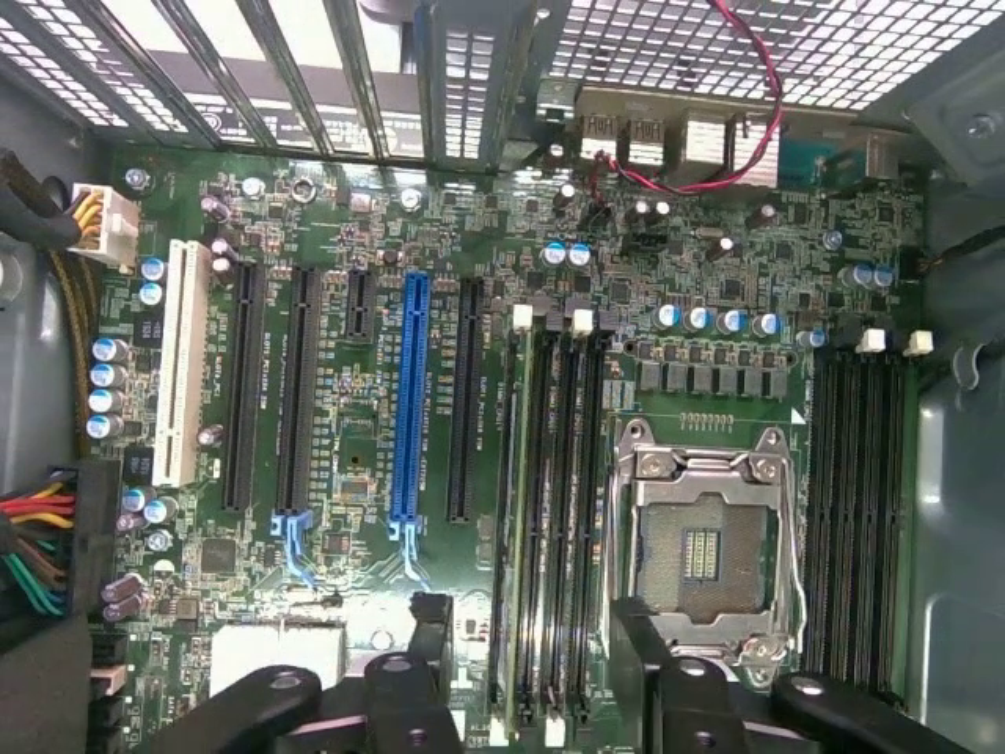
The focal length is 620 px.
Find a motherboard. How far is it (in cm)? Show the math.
Pixel: (518, 396)
Edge pixels: (94, 444), (808, 472)
Span in pixels = √((808 - 94)² + (472 - 444)²) = 715 px
Real span ≈ 27.3 cm
Depth = focal length · real span / span in pixels = 620 · 27.3 / 715 = 23.7 cm
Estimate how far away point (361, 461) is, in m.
0.231
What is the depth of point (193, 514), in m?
0.226
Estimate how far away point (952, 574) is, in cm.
23.4
